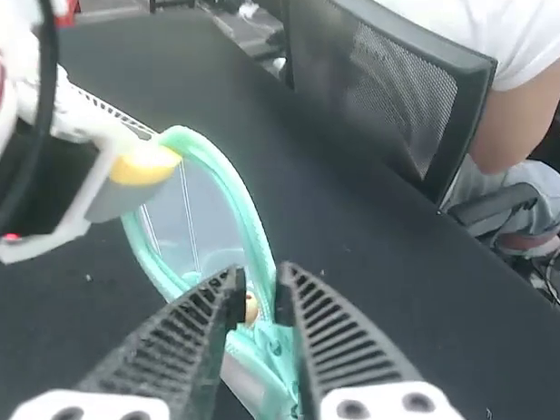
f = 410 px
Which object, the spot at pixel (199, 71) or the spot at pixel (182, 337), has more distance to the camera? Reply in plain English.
The spot at pixel (199, 71) is farther.
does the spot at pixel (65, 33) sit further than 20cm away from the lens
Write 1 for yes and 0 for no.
1
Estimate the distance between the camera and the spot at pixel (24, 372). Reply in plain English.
It's about 29.5cm away.
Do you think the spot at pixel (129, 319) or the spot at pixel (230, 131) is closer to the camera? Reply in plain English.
Pretty sure it's the spot at pixel (129, 319).
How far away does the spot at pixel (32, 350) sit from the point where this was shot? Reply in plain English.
Roughly 30.5cm from the viewpoint.
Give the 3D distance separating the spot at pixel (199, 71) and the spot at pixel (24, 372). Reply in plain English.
About 40.7cm, straight-line.
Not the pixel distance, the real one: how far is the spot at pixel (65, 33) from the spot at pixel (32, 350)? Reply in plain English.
Roughly 42.7cm in a straight line.
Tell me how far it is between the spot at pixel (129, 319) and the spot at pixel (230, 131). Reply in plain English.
approx 25.4cm
